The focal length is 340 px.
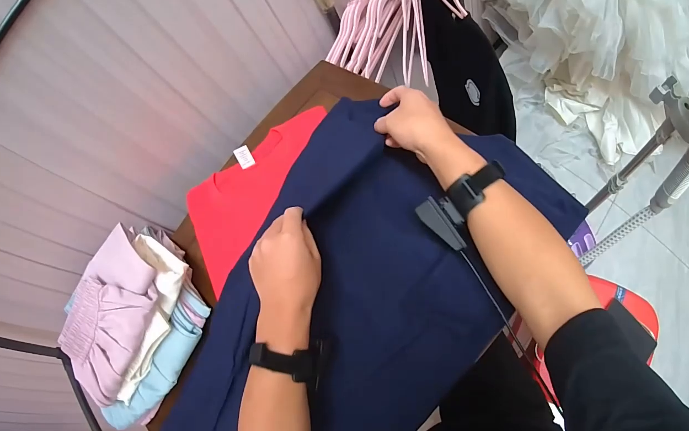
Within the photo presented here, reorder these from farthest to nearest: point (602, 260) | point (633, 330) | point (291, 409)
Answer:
point (602, 260)
point (633, 330)
point (291, 409)

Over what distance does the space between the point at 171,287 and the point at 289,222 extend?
0.235 m

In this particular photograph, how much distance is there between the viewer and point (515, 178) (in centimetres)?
40.4

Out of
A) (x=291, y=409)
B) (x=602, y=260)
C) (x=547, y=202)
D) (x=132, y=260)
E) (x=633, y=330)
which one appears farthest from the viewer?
(x=602, y=260)

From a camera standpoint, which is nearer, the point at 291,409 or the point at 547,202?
the point at 291,409

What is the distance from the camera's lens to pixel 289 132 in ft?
1.841

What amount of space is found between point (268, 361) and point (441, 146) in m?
0.280

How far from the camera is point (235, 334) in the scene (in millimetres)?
443

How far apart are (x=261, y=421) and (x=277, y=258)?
0.166 m

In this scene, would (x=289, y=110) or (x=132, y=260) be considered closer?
(x=132, y=260)

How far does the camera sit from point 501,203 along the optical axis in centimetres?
30.9

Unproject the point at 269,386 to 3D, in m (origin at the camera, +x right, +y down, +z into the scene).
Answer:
(-0.076, 0.162, 0.295)

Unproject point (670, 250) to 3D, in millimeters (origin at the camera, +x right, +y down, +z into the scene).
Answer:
(1172, 92, 805)

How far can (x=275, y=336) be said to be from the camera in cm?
32.1

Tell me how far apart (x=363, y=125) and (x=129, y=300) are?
0.409 m

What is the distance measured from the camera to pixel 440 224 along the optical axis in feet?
1.180

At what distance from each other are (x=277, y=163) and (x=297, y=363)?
322mm

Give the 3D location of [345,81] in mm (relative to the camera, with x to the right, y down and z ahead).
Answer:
(-2, -250, 604)

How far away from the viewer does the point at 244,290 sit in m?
0.459

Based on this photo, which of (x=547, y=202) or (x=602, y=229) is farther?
(x=602, y=229)

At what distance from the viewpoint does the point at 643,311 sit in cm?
49.7

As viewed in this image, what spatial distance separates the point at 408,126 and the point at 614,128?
1110 millimetres

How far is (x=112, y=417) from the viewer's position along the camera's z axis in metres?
0.424
